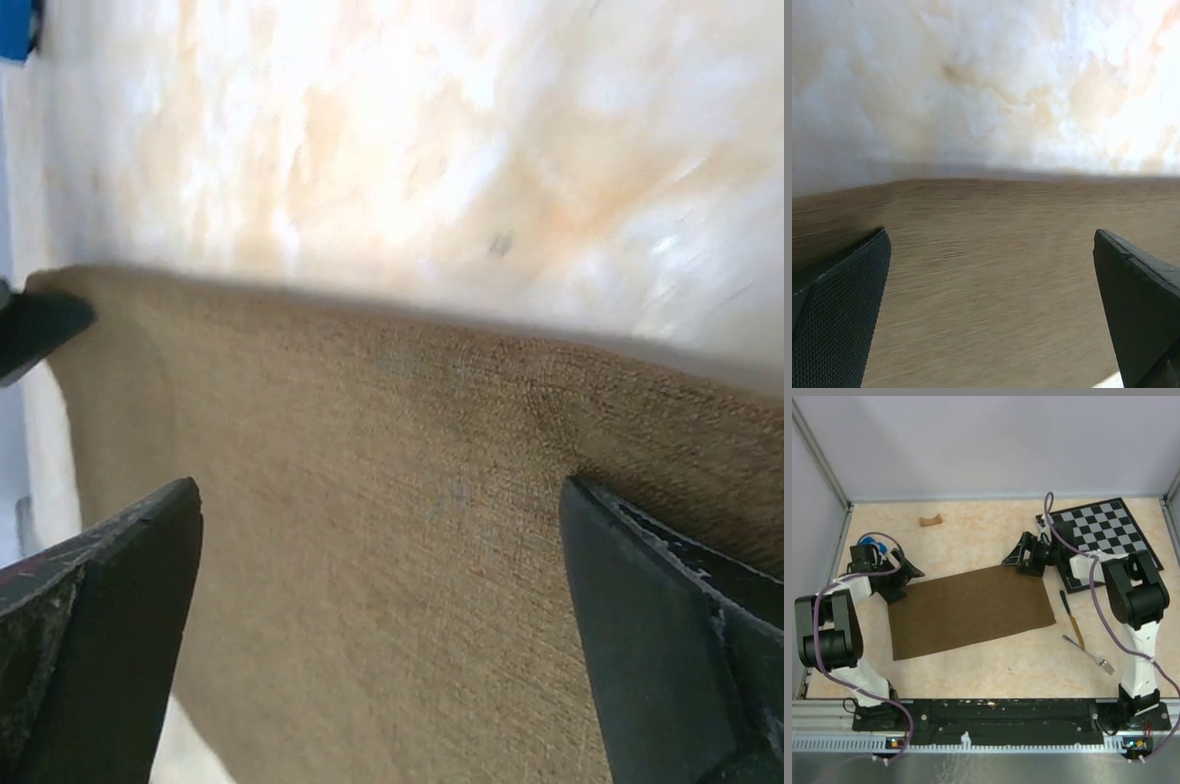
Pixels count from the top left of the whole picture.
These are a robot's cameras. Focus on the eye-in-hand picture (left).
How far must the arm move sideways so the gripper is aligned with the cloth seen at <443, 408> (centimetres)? right 1.5
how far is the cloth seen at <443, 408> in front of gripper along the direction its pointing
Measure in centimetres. 3.1
